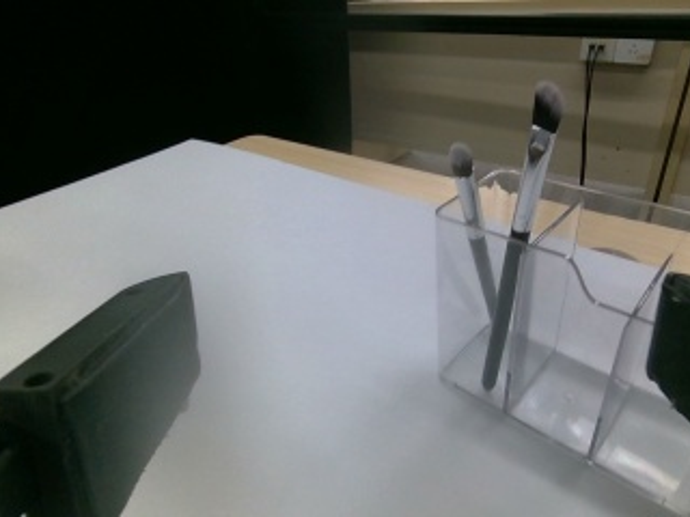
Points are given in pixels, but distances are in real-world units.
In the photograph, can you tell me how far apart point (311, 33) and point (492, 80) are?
0.571 meters

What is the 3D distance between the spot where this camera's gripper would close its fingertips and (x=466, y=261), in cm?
9.5

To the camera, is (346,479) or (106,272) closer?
(346,479)

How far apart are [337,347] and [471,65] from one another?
4.529ft

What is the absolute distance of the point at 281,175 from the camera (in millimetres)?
516

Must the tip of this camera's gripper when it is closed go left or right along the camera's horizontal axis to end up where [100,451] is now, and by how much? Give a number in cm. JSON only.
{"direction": "left", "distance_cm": 4.9}

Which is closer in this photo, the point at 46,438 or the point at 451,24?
the point at 46,438

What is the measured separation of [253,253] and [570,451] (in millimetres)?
268

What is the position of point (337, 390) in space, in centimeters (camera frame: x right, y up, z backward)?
(-0.4, -7.1, -25.4)

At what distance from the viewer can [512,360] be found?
0.676ft

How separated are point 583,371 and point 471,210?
7.9cm

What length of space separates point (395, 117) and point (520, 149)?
18.78 inches

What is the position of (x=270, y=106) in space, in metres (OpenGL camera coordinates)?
(-0.188, 0.388, -1.209)

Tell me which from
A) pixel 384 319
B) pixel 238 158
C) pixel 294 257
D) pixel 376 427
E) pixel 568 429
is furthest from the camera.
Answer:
pixel 238 158

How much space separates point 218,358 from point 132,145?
2.803 ft

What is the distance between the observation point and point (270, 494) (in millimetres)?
208

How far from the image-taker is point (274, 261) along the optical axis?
37.1 cm

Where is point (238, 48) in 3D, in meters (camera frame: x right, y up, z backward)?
(-0.249, 0.494, -1.116)

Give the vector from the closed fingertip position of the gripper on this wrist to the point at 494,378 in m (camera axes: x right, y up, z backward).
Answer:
(0.055, -0.051, -0.108)

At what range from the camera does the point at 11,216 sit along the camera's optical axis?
1.640ft

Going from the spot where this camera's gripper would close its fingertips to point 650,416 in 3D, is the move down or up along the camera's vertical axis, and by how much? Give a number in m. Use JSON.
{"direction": "down", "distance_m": 0.053}

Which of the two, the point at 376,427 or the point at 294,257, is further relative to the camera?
the point at 294,257

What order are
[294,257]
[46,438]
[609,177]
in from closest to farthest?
1. [46,438]
2. [294,257]
3. [609,177]

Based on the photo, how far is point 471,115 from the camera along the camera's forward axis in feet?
4.950

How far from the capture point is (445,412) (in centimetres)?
23.2

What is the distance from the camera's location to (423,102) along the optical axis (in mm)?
1598

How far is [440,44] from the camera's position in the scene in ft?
4.784
